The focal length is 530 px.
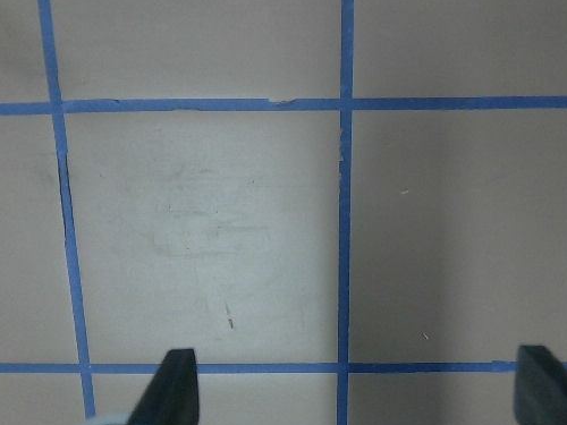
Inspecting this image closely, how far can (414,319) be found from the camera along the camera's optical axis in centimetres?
46.8

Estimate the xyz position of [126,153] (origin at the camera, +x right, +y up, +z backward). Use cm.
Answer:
(-13.1, 4.9, -45.5)

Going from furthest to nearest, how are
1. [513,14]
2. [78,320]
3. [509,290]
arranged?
[78,320] → [509,290] → [513,14]

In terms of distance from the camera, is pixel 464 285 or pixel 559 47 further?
pixel 464 285

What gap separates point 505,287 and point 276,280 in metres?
0.203

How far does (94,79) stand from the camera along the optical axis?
17.51 inches

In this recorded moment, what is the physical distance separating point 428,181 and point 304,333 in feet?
0.572

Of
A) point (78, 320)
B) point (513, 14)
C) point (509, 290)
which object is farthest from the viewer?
point (78, 320)

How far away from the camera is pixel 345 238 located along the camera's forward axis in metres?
0.457

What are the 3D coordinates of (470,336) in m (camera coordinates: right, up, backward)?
(0.169, -0.112, -0.468)

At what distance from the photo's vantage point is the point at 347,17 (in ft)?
1.382

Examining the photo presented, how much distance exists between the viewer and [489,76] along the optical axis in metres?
0.423

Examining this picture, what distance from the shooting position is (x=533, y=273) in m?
0.453

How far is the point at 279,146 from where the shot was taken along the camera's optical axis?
0.445 metres

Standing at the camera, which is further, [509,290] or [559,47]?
[509,290]

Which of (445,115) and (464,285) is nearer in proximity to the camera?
(445,115)

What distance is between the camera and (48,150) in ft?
1.506

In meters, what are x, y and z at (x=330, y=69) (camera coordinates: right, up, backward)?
(0.038, 0.115, -0.430)

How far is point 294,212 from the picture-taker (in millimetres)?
456

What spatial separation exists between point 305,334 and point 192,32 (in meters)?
0.274

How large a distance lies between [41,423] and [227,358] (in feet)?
0.632

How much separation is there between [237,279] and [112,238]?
0.372ft

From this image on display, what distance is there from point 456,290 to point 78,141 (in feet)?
1.142
